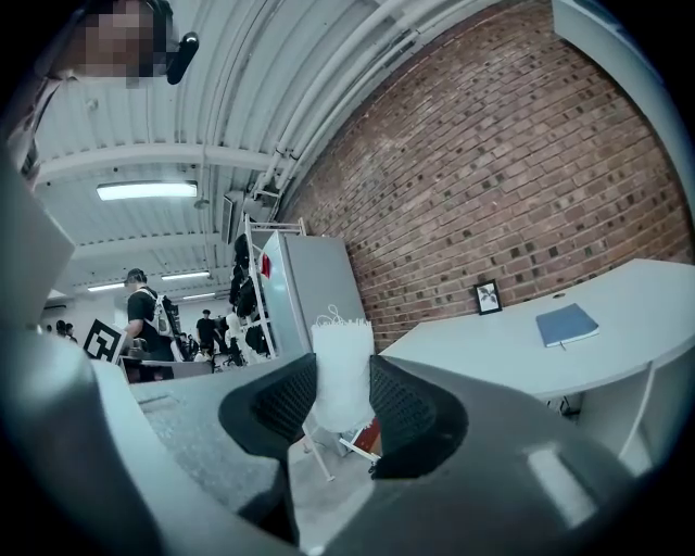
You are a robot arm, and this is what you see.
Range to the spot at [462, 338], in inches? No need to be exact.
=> 21 inches
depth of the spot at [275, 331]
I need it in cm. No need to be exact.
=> 116 centimetres
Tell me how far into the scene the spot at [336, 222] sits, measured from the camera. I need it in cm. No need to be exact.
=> 144 centimetres
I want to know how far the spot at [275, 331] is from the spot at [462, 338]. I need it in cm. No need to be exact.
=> 117 centimetres
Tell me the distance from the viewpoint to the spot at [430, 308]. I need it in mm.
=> 898 millimetres
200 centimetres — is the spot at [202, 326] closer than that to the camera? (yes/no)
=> no
